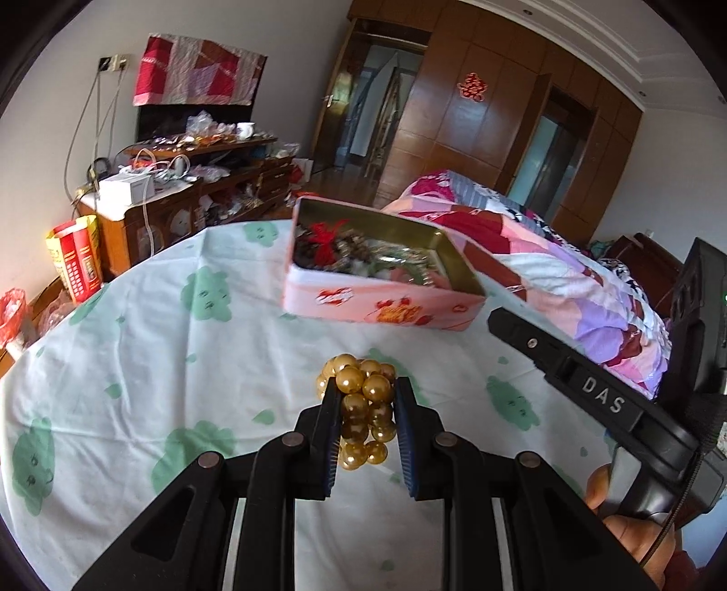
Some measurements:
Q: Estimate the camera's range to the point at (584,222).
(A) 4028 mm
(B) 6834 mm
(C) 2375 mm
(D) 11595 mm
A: C
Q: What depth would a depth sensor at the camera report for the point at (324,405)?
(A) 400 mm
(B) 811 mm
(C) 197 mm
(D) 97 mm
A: D
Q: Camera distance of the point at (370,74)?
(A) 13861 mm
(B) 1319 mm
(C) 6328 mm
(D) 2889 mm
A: D
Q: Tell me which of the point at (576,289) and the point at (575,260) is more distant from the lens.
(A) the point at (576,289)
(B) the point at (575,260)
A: B
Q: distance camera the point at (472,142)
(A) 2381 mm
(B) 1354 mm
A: A
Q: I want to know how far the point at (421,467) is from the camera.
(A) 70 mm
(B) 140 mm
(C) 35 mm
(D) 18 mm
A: A
